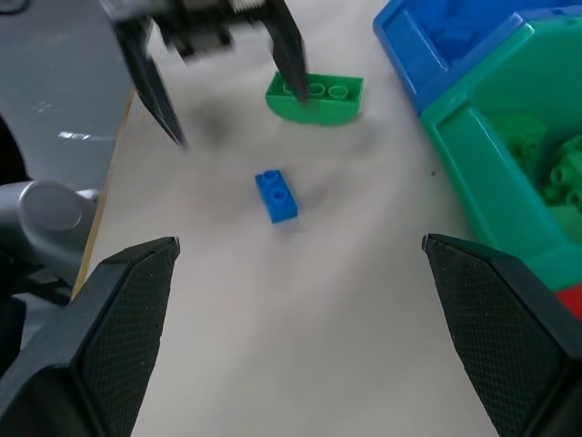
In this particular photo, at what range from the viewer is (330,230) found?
0.211 m

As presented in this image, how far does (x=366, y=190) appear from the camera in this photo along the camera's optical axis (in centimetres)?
22.7

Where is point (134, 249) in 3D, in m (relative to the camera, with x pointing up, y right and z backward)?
(-0.008, -0.037, -0.086)

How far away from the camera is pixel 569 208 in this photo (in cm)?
16.3

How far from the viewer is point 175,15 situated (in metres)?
0.204

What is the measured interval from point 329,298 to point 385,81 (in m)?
0.199

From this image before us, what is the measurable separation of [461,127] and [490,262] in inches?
5.55

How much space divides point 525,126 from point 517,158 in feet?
0.060

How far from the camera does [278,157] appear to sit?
0.824 ft

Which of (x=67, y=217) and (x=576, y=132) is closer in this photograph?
(x=576, y=132)

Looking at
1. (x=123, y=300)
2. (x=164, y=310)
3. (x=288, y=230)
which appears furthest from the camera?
(x=288, y=230)

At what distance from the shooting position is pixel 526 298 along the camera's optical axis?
65 mm

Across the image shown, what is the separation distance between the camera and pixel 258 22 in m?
0.224

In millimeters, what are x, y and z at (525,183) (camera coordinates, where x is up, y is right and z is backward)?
(15, 108, -161)

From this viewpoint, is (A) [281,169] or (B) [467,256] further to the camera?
(A) [281,169]

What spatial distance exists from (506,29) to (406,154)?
88 millimetres

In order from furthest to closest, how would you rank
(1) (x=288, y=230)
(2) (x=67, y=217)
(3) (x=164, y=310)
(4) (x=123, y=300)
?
(2) (x=67, y=217)
(1) (x=288, y=230)
(3) (x=164, y=310)
(4) (x=123, y=300)

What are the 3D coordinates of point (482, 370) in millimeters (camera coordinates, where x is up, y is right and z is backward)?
(-32, 41, -74)

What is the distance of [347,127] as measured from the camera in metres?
0.266

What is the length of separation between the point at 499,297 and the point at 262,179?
163 mm

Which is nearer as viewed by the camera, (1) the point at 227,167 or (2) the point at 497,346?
(2) the point at 497,346

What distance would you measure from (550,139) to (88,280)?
25.9cm

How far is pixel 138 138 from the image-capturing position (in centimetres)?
26.4
